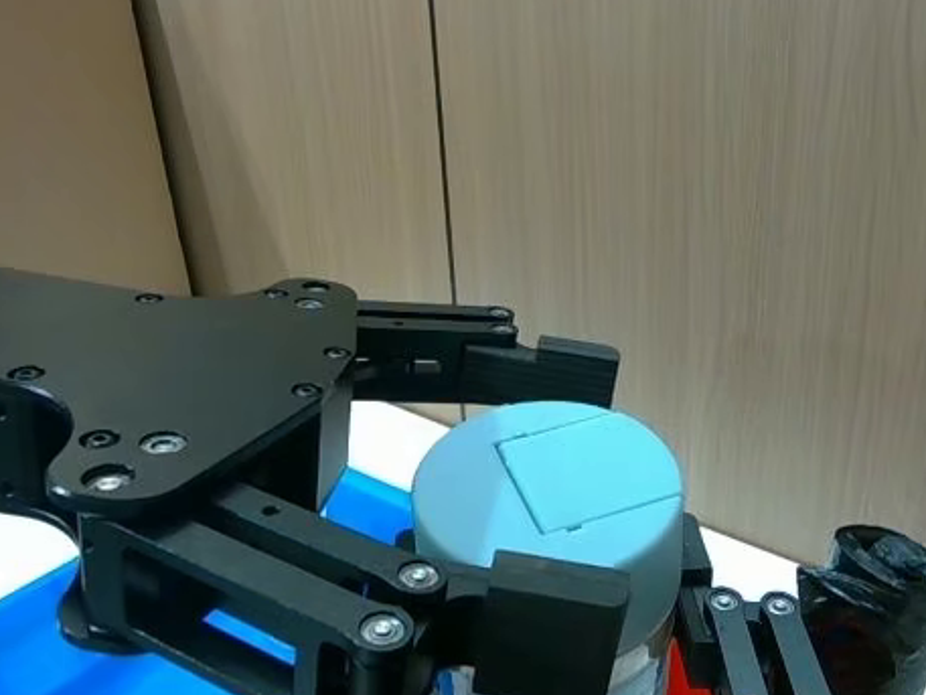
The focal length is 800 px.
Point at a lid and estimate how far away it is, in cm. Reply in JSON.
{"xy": [558, 481], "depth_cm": 12.3}
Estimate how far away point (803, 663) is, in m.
0.125
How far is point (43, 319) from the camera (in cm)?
14.2
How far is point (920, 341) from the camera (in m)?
0.444
